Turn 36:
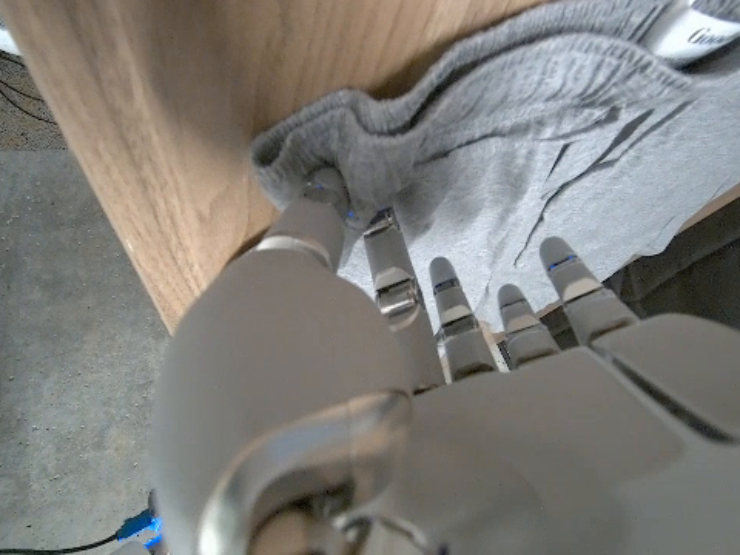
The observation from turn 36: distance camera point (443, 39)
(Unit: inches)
4.0 inches

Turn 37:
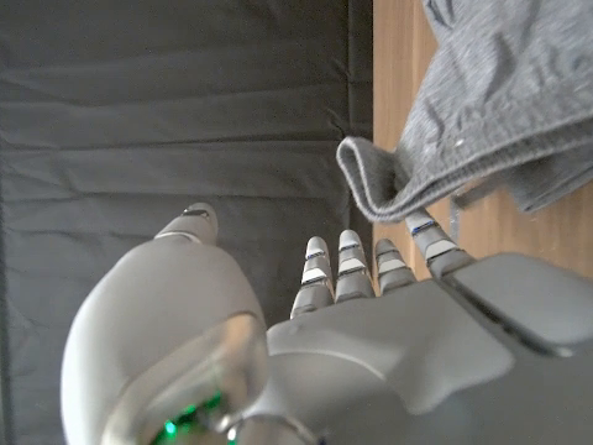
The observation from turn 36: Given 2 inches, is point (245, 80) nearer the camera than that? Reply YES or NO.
NO

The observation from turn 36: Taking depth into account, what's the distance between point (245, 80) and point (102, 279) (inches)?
49.7 inches

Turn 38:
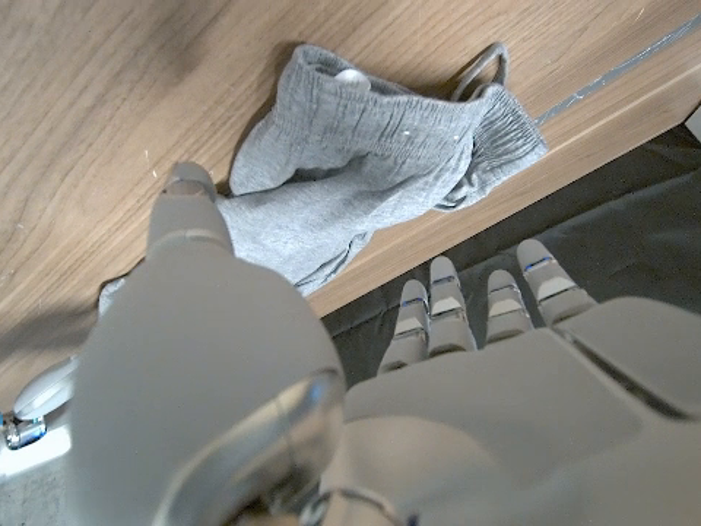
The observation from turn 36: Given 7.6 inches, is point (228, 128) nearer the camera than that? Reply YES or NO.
YES

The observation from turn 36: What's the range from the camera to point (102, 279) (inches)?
42.2 inches

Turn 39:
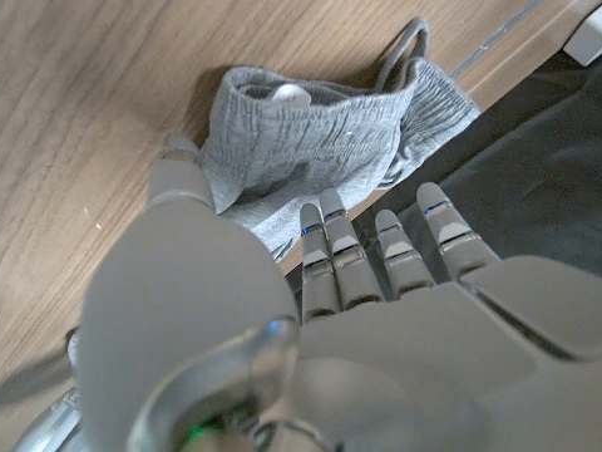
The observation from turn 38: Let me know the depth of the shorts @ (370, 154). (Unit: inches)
8.7 inches

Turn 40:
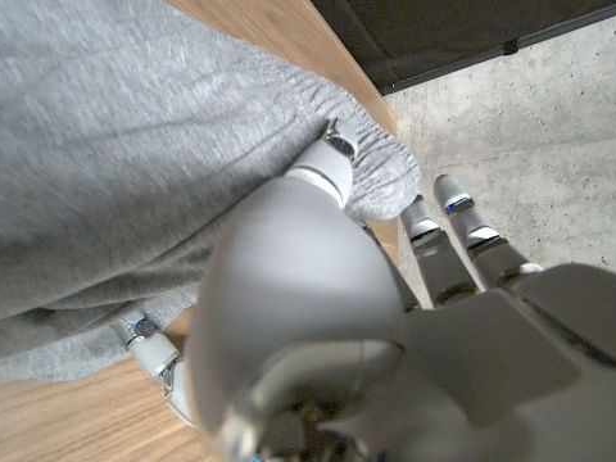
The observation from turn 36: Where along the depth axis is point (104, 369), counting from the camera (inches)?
37.3 inches

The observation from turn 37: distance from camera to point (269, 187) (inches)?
21.7 inches

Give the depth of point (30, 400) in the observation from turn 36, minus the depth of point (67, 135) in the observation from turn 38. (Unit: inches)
27.4 inches

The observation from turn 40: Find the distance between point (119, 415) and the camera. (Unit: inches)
8.5 inches

